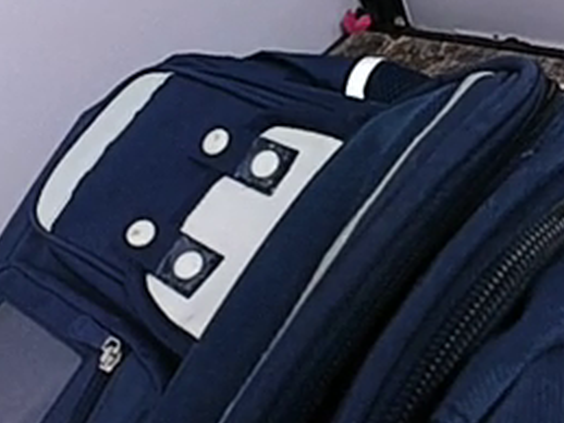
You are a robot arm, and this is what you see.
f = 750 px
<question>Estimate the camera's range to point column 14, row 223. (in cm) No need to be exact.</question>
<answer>approx. 44 centimetres</answer>
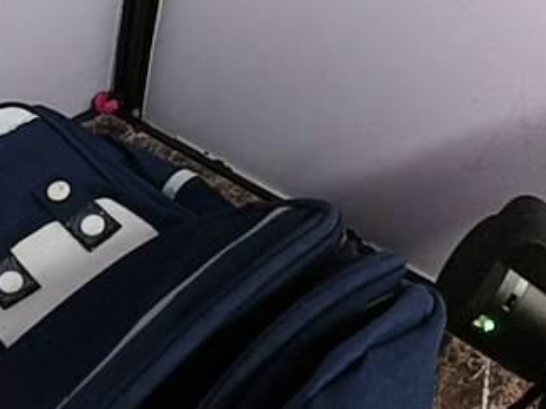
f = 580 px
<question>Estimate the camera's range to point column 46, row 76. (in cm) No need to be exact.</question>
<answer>approx. 56 centimetres</answer>
